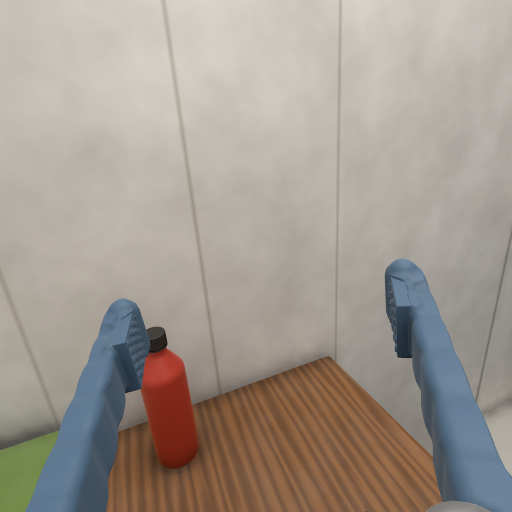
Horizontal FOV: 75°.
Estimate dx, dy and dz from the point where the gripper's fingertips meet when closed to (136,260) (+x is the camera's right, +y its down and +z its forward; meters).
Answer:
(-0.172, -0.020, 0.294)

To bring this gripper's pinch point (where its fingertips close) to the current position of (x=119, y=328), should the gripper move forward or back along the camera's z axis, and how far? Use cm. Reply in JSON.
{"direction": "back", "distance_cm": 2.5}

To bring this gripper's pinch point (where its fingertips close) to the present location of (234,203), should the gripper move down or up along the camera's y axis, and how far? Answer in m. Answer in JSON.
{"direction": "up", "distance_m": 0.105}

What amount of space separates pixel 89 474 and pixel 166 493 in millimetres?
445

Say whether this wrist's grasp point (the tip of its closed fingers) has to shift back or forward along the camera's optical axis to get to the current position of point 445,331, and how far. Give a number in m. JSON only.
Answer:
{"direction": "back", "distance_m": 0.063}

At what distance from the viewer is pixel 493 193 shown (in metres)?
0.726

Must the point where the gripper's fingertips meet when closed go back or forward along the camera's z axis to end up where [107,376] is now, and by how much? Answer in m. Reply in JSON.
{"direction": "back", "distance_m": 0.052}

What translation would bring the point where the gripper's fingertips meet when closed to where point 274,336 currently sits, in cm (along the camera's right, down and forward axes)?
(3.1, 12.1, 43.4)

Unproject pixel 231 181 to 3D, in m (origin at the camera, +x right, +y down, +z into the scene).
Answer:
(-0.036, -0.109, 0.488)

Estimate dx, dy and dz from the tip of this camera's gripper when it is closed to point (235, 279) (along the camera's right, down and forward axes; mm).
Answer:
(-36, 12, 366)

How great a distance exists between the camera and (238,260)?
0.532m

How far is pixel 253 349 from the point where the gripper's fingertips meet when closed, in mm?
448

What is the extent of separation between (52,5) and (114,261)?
29.3 cm

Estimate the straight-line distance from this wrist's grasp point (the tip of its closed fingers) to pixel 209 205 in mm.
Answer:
335

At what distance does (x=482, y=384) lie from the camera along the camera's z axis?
96.8cm

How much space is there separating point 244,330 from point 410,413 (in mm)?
582

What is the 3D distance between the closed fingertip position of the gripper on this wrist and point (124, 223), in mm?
335

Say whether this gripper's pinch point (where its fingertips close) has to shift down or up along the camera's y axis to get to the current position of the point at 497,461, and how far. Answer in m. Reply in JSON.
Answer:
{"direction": "down", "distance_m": 0.017}

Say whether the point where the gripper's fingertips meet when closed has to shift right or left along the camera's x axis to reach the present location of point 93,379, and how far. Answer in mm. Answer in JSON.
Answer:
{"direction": "left", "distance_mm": 62}

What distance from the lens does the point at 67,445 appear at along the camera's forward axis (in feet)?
0.306
